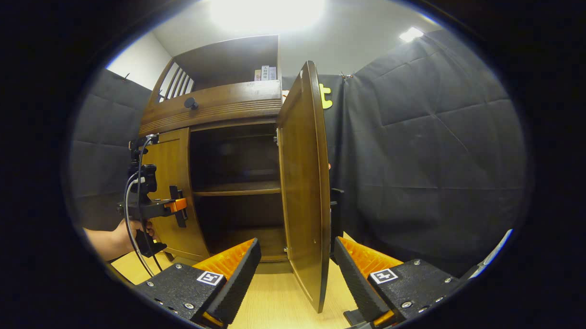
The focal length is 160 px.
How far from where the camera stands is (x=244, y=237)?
0.59m

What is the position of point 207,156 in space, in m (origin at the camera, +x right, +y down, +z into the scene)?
(-0.446, -0.054, 0.714)

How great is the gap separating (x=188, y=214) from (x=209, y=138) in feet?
1.20

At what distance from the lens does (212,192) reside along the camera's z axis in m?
0.39

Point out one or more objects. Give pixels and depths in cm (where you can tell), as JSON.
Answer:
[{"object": "pale wood floor", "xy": [272, 306]}, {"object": "black cloth wall", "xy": [420, 153], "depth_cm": 51.4}]

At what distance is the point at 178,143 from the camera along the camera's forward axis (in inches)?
15.04

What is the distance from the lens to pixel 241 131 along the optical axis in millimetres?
535

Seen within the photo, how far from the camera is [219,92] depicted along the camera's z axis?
0.41 meters

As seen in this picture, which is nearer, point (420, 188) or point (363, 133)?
point (420, 188)

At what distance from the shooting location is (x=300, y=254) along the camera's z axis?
257 millimetres

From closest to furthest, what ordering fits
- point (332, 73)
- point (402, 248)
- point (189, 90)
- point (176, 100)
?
point (176, 100) → point (402, 248) → point (189, 90) → point (332, 73)

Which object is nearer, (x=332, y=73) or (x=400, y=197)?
(x=400, y=197)

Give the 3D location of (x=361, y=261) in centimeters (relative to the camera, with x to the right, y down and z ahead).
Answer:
(5.2, 8.4, 8.7)

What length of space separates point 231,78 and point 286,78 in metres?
0.59

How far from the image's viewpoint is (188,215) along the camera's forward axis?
37.2 centimetres

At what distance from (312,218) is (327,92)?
126.8 cm

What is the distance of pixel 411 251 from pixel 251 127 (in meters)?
0.92

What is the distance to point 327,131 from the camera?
3.679 ft
